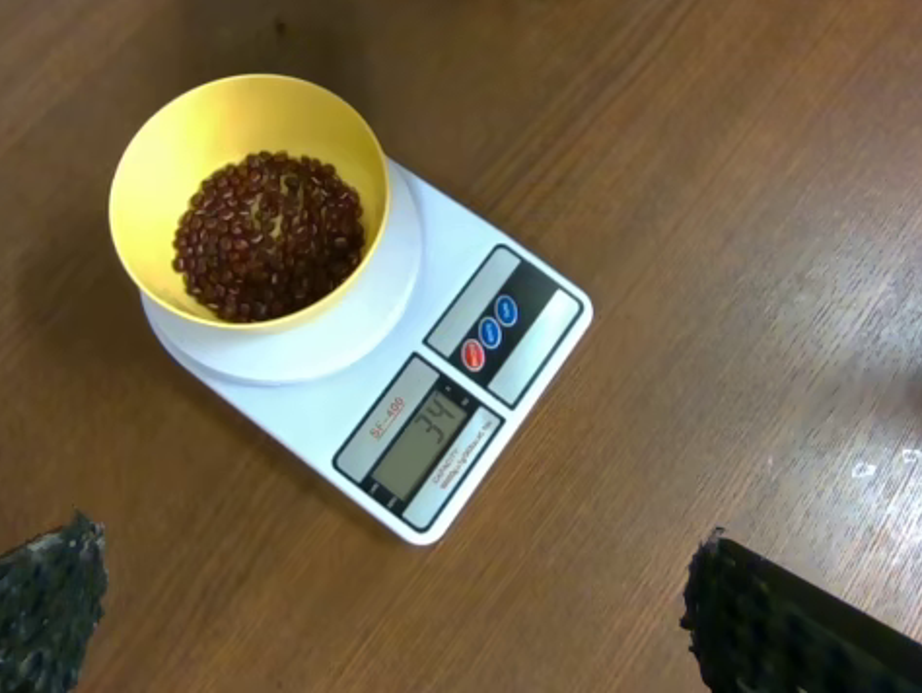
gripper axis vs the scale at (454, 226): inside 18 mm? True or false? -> false
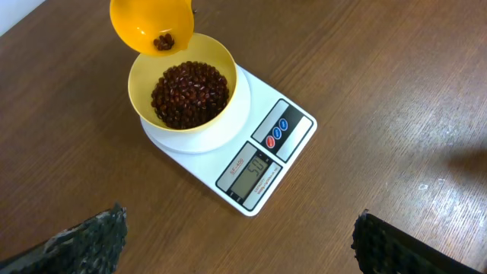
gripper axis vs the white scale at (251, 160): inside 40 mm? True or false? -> false
